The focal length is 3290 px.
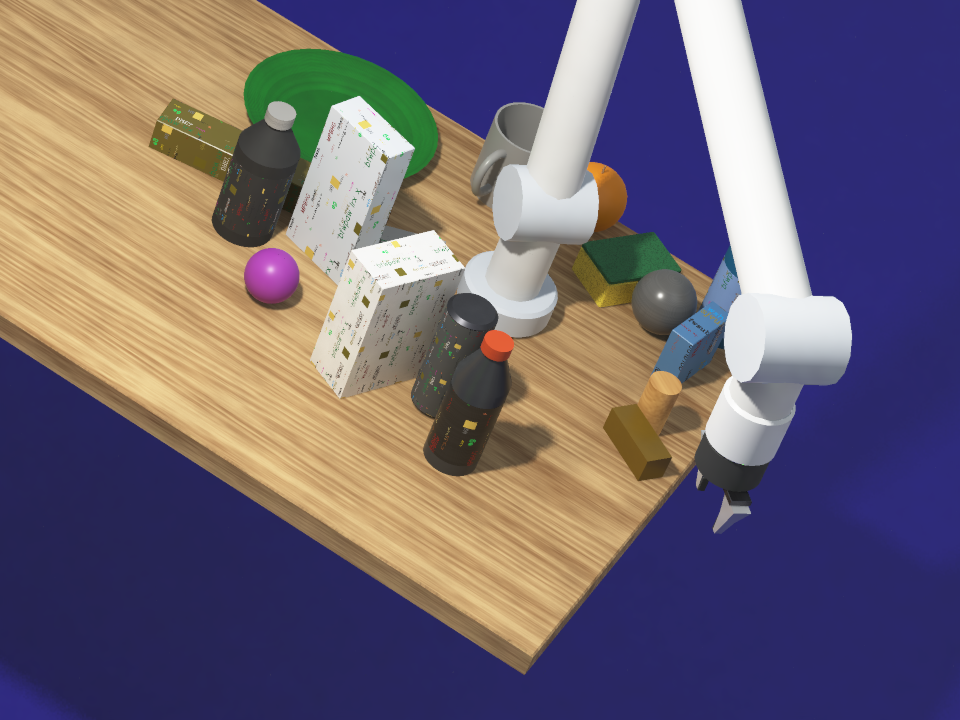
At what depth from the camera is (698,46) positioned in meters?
3.006

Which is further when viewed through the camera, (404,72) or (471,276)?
(404,72)

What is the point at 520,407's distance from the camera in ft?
11.061

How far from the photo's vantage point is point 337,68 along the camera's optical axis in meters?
3.658

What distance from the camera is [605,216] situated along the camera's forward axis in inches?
140.58

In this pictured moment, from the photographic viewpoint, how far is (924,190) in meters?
5.187

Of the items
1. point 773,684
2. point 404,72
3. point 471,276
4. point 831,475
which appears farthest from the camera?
point 404,72

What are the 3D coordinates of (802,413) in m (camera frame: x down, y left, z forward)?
(0.076, -0.461, 4.705)

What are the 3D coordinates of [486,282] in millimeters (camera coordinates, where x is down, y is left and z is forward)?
(-81, -7, 3442)

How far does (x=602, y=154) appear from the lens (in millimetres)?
4998

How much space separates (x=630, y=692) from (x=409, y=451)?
1022 mm

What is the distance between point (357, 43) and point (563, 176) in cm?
172.6

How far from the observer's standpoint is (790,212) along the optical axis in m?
2.928

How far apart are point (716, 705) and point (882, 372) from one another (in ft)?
2.573

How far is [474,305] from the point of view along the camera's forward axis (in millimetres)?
3254

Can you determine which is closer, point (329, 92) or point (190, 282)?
point (190, 282)

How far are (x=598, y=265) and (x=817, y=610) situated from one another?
3.480ft
